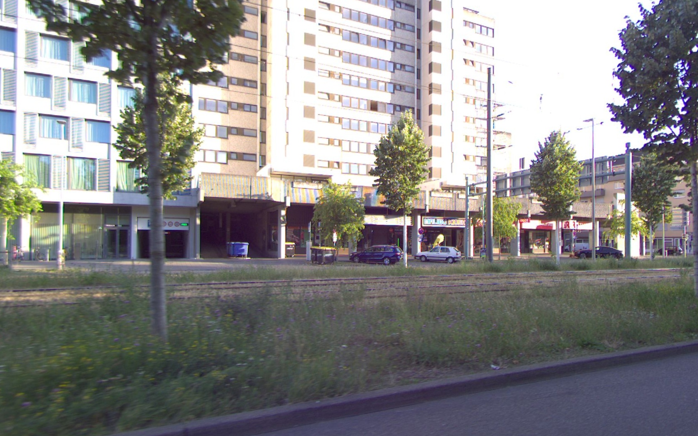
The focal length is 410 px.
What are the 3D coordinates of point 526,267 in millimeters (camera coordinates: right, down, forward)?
(8334, 2237, 19081)

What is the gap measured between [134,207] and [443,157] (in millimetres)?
38556

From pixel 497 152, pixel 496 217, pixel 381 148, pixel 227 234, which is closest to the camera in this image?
pixel 381 148

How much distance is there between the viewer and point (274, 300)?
6.77 m

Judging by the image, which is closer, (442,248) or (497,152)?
(442,248)

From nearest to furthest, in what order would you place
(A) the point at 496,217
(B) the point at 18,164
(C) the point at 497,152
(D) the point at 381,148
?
(D) the point at 381,148
(B) the point at 18,164
(A) the point at 496,217
(C) the point at 497,152

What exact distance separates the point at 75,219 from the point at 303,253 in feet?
72.8

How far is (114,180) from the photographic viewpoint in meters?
32.3

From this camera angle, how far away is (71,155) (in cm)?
3105

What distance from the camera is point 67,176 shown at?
30982 millimetres

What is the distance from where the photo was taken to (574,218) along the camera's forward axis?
53959 mm

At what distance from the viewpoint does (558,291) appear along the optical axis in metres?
8.90

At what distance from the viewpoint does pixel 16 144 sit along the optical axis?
29523 mm

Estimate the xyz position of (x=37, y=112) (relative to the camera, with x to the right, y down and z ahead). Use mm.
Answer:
(-22600, -7352, 30455)

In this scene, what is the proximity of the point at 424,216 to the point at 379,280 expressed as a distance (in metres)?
32.7

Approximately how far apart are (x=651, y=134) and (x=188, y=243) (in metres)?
34.1

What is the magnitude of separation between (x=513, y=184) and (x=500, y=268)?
1743 cm

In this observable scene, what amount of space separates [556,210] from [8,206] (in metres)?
30.3

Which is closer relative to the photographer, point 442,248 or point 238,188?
point 238,188

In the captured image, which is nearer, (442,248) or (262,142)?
(442,248)

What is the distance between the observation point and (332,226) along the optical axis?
35722 millimetres

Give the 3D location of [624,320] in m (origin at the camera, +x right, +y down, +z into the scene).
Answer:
(4.03, 1.44, 5.89)

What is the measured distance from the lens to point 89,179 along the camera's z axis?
31.7 meters
